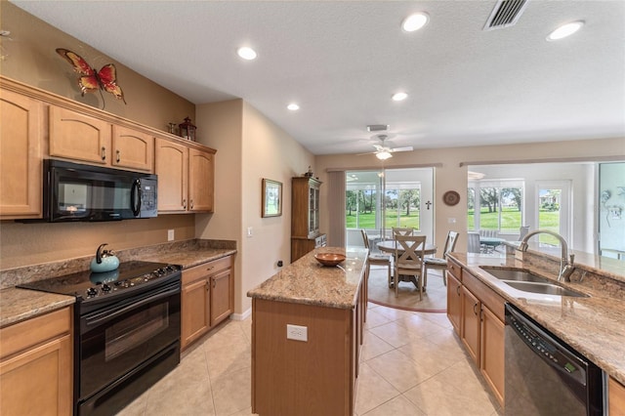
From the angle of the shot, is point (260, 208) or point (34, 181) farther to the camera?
point (260, 208)

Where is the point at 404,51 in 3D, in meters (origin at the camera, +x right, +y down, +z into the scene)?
(0.77, -1.31, 2.06)

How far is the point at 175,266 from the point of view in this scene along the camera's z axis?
7.33ft

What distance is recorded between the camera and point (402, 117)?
3.61m

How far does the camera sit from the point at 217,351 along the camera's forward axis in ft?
8.07

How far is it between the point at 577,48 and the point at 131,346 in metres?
4.19

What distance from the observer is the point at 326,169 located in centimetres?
609

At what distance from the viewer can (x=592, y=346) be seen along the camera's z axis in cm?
102

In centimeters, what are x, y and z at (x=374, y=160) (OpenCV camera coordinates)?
(145, -111, 579)

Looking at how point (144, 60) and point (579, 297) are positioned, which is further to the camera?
point (144, 60)

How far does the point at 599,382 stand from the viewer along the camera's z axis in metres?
0.97

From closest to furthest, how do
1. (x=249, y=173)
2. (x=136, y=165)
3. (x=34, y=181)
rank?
(x=34, y=181) → (x=136, y=165) → (x=249, y=173)

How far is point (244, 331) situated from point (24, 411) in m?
1.72

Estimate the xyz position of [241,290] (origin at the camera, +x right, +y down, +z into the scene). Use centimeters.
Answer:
(-88, 103, 308)

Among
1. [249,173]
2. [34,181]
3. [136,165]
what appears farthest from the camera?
[249,173]

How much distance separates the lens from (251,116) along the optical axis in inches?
128

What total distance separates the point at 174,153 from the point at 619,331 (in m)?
3.43

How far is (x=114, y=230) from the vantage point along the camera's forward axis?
2.32 meters

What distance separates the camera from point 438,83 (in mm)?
2598

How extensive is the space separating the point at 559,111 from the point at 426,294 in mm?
3185

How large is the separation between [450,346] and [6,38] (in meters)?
4.39

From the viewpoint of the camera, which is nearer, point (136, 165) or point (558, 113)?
point (136, 165)

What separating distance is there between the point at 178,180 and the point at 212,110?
3.62 ft
